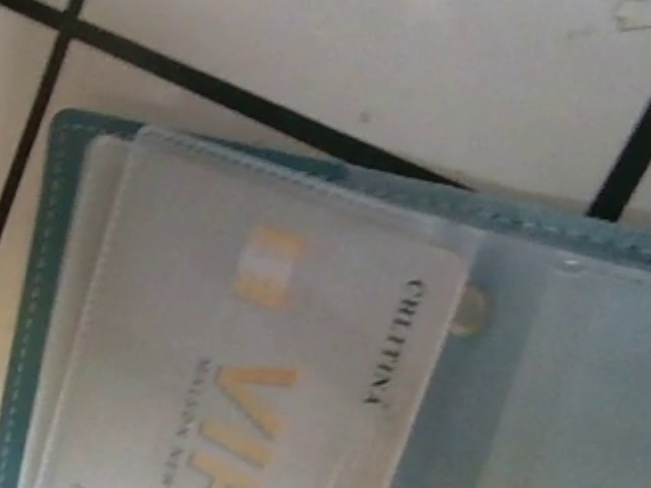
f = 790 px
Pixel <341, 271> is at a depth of 4.5 inches.
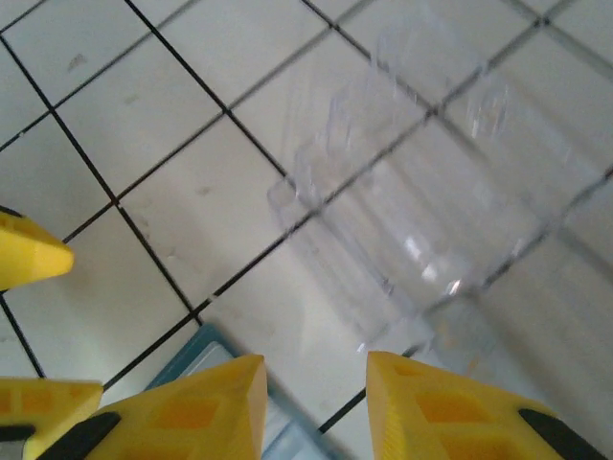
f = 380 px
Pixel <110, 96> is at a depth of 11.2 inches.
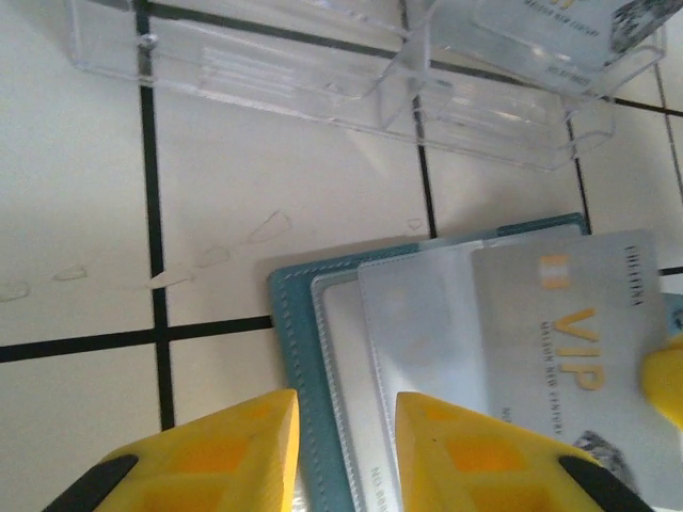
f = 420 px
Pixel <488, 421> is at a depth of 3.0 inches.
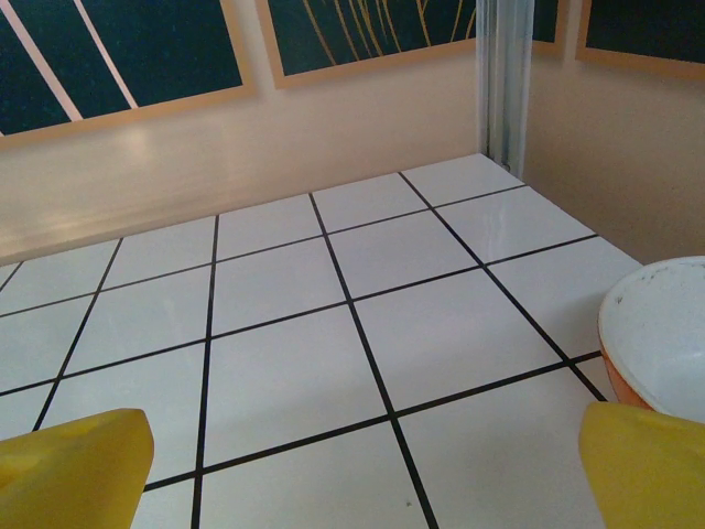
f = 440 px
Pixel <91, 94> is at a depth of 16.2 inches.
